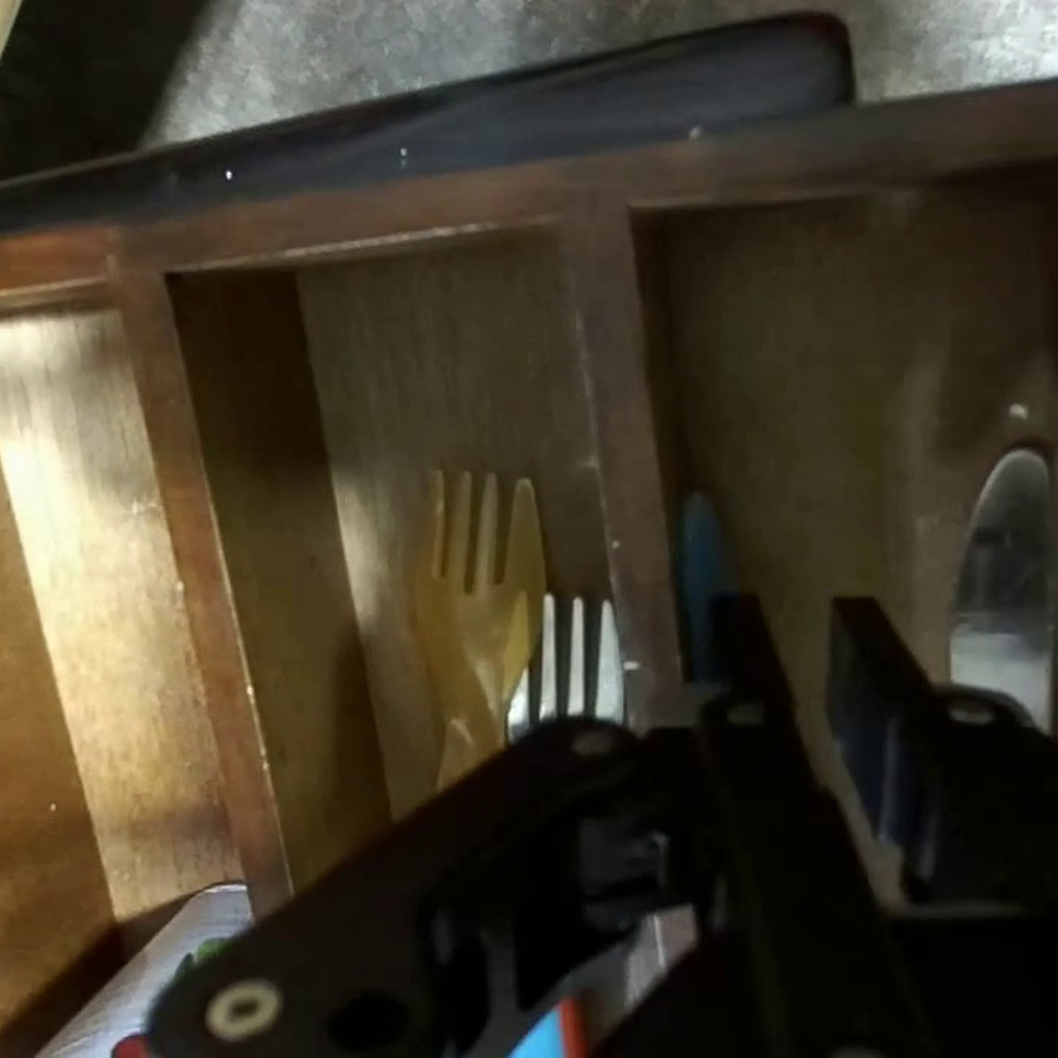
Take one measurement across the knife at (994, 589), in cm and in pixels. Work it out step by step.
Physical span: about 1.5 cm
Opposite edges: (957, 589), (1052, 589)
Apparent span = 1052 - 957 = 95 px
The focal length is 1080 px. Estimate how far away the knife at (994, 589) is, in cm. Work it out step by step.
Depth = focal length * physical span / apparent span = 1080 * 1.5 / 95 = 17.1 cm
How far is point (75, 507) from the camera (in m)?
0.217
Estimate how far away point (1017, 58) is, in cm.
79.4
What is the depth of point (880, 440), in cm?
17.9
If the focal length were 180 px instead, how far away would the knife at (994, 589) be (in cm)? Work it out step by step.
Depth = focal length * physical span / apparent span = 180 * 1.5 / 95 = 2.8 cm
